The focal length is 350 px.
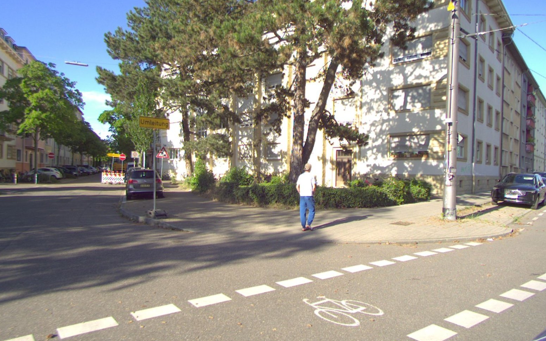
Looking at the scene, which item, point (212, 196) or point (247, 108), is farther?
point (247, 108)

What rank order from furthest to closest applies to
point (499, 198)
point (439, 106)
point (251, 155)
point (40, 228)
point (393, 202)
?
point (251, 155)
point (439, 106)
point (499, 198)
point (393, 202)
point (40, 228)

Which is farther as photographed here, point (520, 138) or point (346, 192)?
point (520, 138)

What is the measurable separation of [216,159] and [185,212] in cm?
2694

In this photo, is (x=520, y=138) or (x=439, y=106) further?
(x=520, y=138)

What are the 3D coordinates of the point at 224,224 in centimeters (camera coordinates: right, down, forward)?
(-136, 145, 967)

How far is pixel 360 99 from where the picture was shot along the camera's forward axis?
26718 millimetres

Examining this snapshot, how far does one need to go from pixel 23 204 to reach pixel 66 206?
1.81 meters

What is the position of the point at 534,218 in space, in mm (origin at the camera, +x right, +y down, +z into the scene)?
(9565, 1715, 13375)

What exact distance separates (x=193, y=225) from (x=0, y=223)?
4.86m

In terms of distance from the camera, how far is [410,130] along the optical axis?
78.2 feet

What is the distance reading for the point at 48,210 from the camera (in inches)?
458

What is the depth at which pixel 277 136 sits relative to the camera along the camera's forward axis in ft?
105

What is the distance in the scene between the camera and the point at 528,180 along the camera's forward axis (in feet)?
61.5

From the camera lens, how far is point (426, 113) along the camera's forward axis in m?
23.2

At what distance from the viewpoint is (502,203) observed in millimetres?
18896

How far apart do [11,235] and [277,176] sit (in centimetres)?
1956

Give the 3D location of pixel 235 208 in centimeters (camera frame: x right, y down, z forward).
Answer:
(-137, 131, 1254)

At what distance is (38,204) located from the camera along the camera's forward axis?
13.2 metres

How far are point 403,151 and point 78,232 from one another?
21.1 m

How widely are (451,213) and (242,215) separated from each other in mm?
6865

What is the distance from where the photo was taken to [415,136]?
938 inches

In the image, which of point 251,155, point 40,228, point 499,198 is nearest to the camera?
point 40,228
